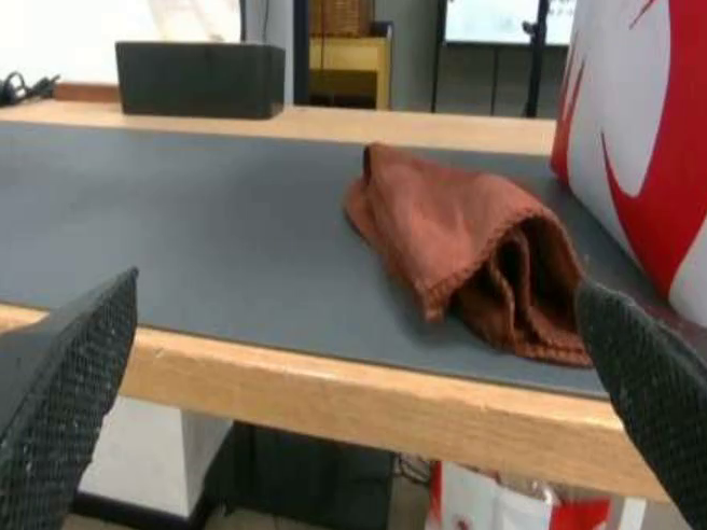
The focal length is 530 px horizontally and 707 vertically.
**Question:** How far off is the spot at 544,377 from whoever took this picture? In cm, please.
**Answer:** Depth: 26 cm.

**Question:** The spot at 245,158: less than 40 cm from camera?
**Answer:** No

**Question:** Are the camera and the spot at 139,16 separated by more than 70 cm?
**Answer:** Yes

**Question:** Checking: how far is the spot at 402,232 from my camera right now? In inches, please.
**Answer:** Close to 12 in.

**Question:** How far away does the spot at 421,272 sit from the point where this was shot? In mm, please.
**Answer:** About 265 mm.

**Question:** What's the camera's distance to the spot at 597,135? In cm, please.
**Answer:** It's about 37 cm away.

